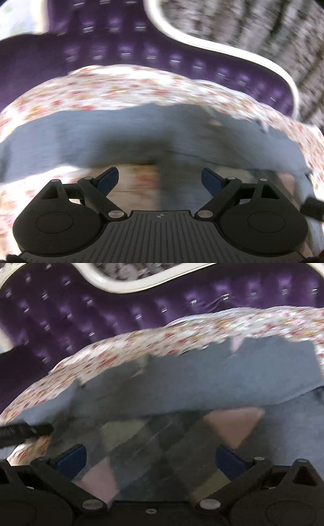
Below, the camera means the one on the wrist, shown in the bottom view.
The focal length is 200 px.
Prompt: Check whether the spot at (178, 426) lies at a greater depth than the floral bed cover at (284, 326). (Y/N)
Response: N

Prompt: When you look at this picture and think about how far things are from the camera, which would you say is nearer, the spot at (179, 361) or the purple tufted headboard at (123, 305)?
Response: spot at (179, 361)

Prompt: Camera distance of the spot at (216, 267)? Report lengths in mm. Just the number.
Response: 461

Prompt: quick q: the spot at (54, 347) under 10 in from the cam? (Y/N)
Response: N

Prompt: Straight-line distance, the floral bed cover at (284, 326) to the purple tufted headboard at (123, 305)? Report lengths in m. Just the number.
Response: 0.486

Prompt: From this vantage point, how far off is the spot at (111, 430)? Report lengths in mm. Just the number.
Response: 255

